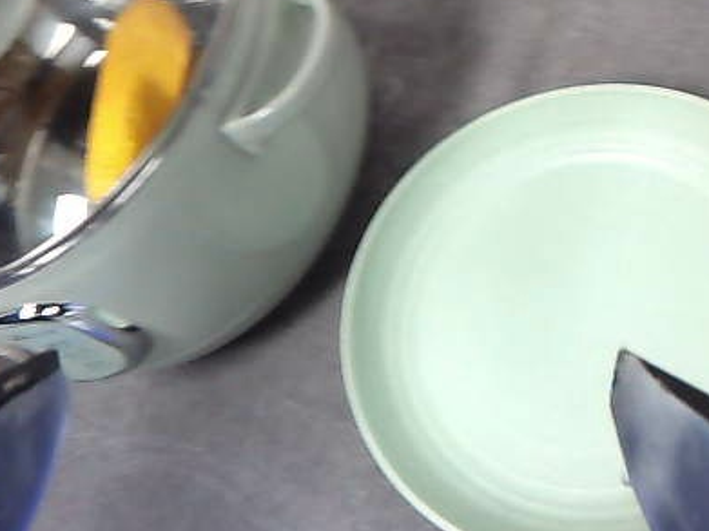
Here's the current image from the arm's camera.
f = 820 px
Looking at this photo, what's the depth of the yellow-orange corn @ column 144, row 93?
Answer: Maybe 41.5 cm.
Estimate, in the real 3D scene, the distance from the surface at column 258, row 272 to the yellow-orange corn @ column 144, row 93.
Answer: Estimated: 11.9 cm.
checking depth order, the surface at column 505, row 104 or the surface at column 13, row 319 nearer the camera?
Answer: The surface at column 13, row 319.
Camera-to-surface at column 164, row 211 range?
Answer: Looks like 32.2 cm.
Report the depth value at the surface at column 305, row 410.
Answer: The depth is 40.1 cm.
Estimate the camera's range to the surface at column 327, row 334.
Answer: Somewhere near 41.0 cm.
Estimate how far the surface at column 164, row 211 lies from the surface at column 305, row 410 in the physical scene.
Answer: Looks like 13.1 cm.
